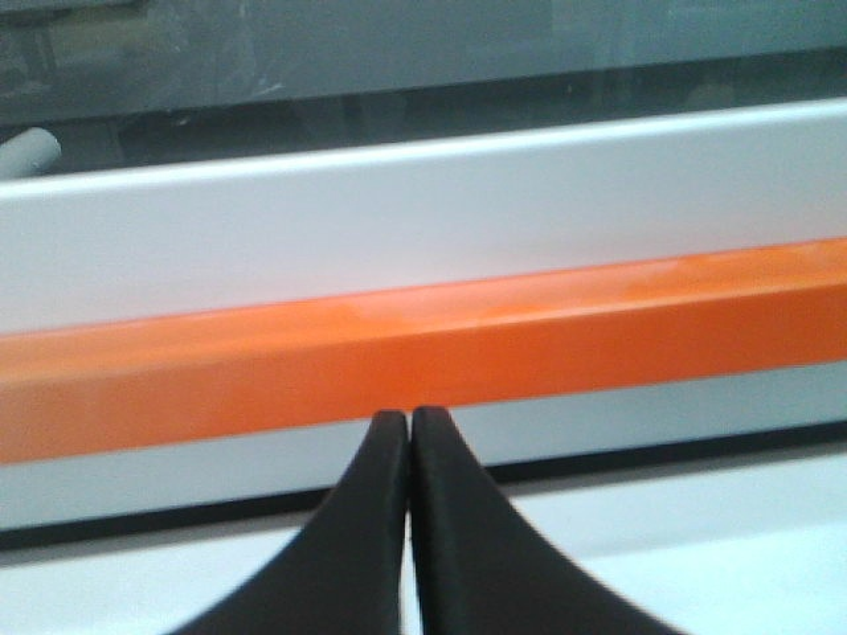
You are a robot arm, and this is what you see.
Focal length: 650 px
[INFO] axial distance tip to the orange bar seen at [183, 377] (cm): 2.8
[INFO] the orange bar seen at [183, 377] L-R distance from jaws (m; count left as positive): +0.050
